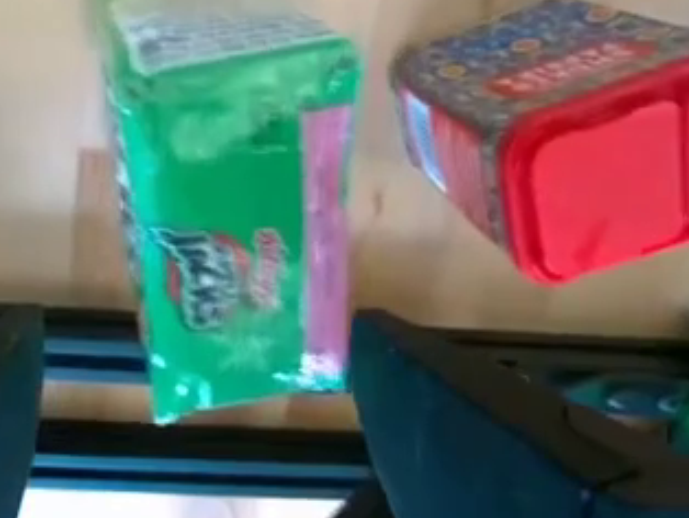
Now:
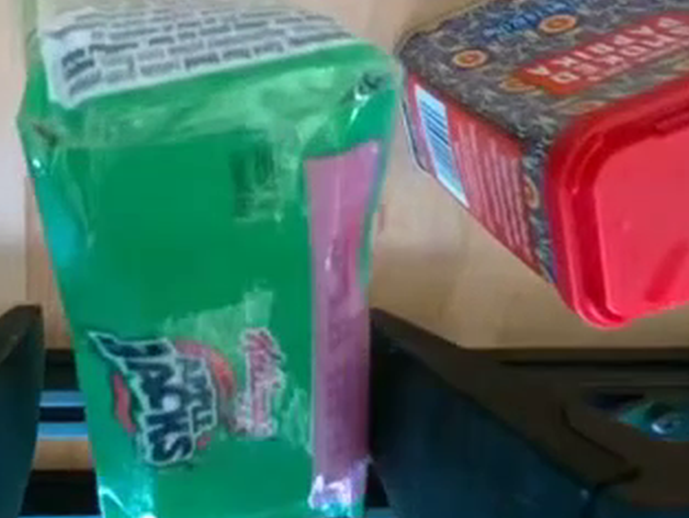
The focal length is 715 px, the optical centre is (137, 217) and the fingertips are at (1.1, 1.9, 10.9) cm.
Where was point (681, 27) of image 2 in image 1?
[618, 50]
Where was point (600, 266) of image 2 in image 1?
[539, 233]
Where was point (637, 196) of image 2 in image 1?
[568, 177]
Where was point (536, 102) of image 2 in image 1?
[497, 104]
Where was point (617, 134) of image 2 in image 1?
[552, 127]
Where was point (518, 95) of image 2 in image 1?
[485, 99]
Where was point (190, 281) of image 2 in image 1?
[221, 194]
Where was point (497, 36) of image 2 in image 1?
[475, 54]
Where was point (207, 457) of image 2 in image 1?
[231, 325]
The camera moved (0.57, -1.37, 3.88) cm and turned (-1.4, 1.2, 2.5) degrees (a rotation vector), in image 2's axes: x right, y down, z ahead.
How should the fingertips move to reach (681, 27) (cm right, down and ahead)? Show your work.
Same point in image 1: (618, 50)
Lens distortion: small
With the camera's turn undone = (618, 50) rotated by (1.4, -1.2, -2.5) degrees = (591, 13)
Shift in x = 591 − 681 = -90 px
Pixels from centre = 591 − 137 = 454 px
Depth = (focal length × move right − pixels from centre × move ahead) ÷ shift = (715 × 0.57 − 454 × 3.88) ÷ (-90) = (407.55 − 1761.52) ÷ (-90) = -1353.97 ÷ (-90) = 15.0 cm
Right of the camera ≈ 11.6 cm
Down from the camera ≈ -4.0 cm
Offset = (right, down, depth) − fingertips = (11.6, -4.0, 15.0) − (1.1, 1.9, 10.9) = (10.5, -5.9, 4.1) cm
Would closing now pinch that exact spot? no
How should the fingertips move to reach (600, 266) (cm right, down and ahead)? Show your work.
Same point in image 1: (539, 233)
Lens distortion: small
With the camera's turn undone = (539, 233) rotated by (1.4, -1.2, -2.5) degrees = (519, 198)
Shift in x = 519 − 600 = -81 px
Pixels from centre = 519 − 137 = 382 px
Depth = (focal length × move right − pixels from centre × move ahead) ÷ shift = (715 × 0.57 − 382 × 3.88) ÷ (-81) = (407.55 − 1482.16) ÷ (-81) = -1074.61 ÷ (-81) = 13.3 cm
Right of the camera = (x − centre x) × depth ÷ focal length = (600 − 137) × 13.3 ÷ 715 = 8.6 cm
Down from the camera = (y − centre y) × depth ÷ focal length = (266 − 217) × 13.3 ÷ 715 = 0.9 cm
Offset = (right, down, depth) − fingertips = (8.6, 0.9, 13.3) − (1.1, 1.9, 10.9) = (7.5, -1.0, 2.4) cm
Would closing now pinch that exact spot? no
